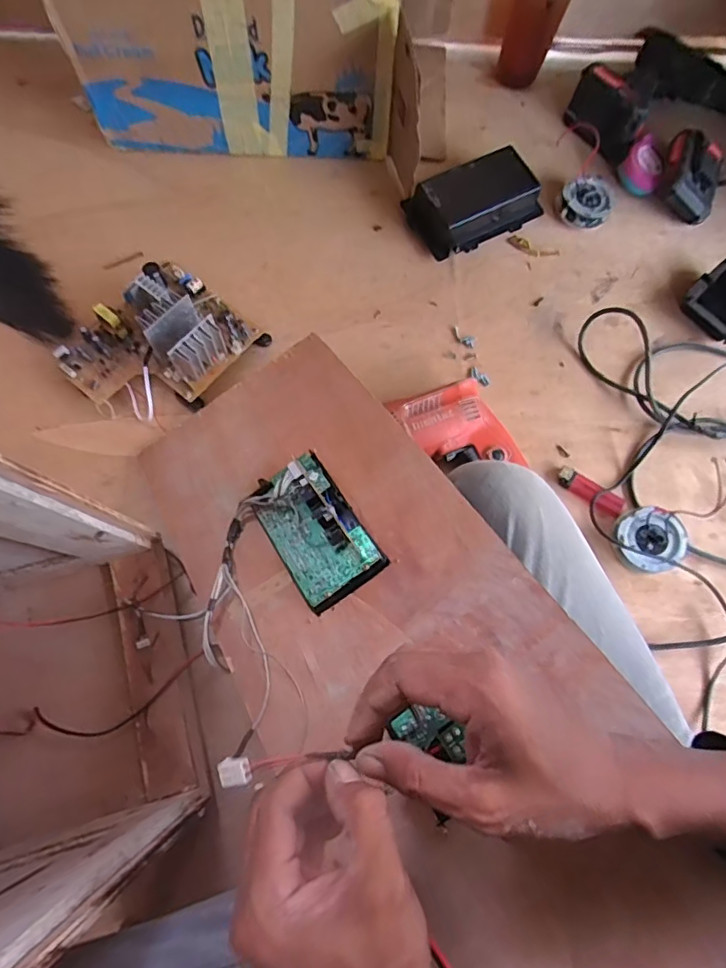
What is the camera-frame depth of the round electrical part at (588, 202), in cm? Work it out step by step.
Edges: (557, 203), (612, 203)
Real span across the line of sight ≈ 7.3 cm
Span in the image = 612 - 557 = 55 px
Focal length ≈ 530 px
Depth = focal length * real span / span in the image = 530 * 7.3 / 55 = 70.3 cm
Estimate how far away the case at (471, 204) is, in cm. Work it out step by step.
Edges: (412, 230), (535, 176)
Real span across the line of sight ≈ 17.5 cm
Span in the image = sqrt((535 - 412)^2 + (230 - 176)^2) = 134 px
Depth = focal length * real span / span in the image = 530 * 17.5 / 134 = 69.2 cm
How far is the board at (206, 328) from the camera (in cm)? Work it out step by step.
Edges: (143, 265), (235, 361)
Real span across the line of sight ≈ 15.5 cm
Span in the image = sqrt((235 - 143)^2 + (361 - 265)^2) = 133 px
Depth = focal length * real span / span in the image = 530 * 15.5 / 133 = 61.8 cm
